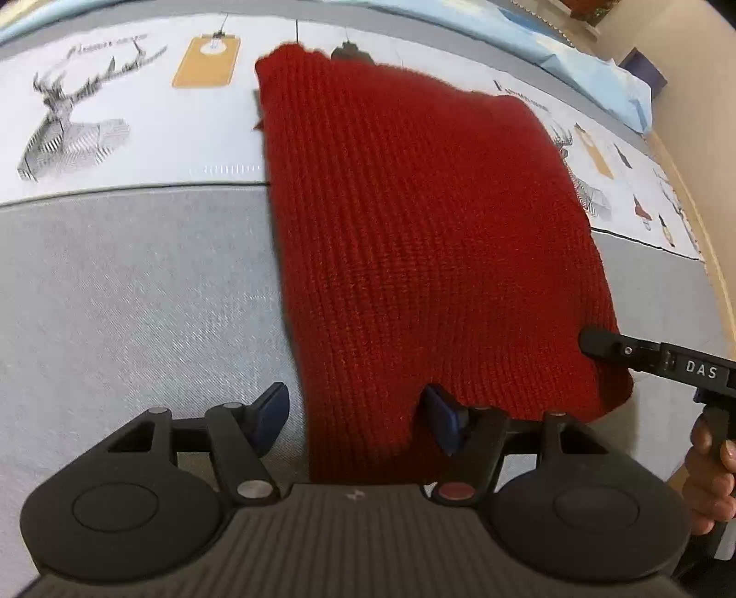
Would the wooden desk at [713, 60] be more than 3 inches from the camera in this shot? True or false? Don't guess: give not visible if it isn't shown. not visible
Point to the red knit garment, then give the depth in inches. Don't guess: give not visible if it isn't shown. [414, 221], 6.5 inches
